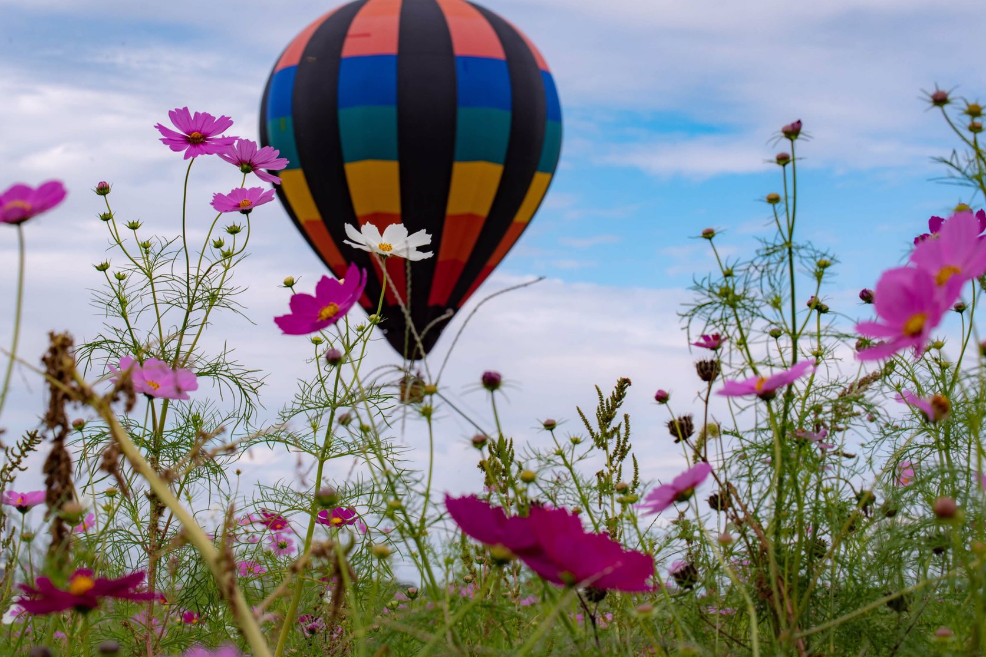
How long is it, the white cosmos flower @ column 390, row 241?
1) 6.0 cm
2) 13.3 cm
1) 6.0 cm

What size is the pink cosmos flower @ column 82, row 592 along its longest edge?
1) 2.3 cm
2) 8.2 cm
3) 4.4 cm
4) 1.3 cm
2) 8.2 cm

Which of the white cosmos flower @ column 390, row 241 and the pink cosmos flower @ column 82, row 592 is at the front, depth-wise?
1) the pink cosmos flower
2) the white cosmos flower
1) the pink cosmos flower

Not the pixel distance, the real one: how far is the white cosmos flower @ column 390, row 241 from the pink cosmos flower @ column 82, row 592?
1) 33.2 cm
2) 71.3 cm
1) 33.2 cm

